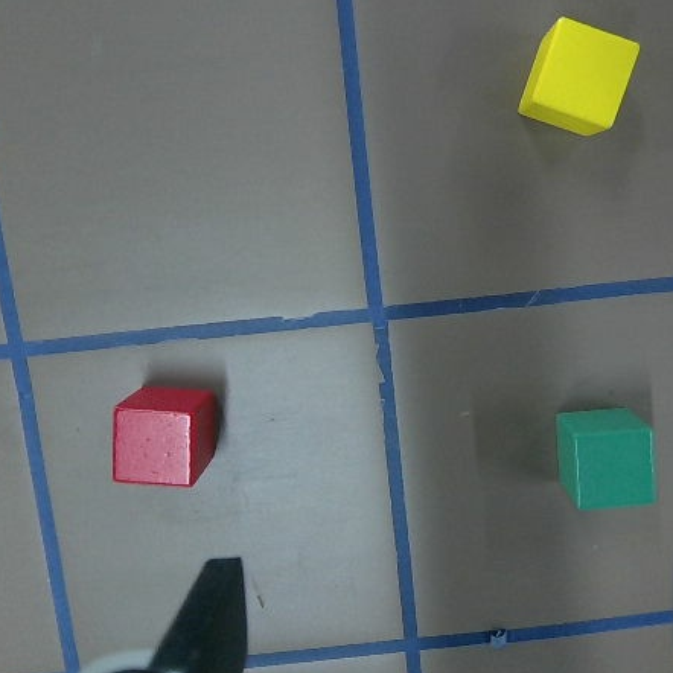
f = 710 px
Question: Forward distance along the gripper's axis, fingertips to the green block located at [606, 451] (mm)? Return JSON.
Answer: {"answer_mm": 267}

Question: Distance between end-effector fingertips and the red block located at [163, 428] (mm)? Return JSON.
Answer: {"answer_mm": 303}

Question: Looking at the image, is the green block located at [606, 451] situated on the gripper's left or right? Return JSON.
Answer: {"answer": "right"}

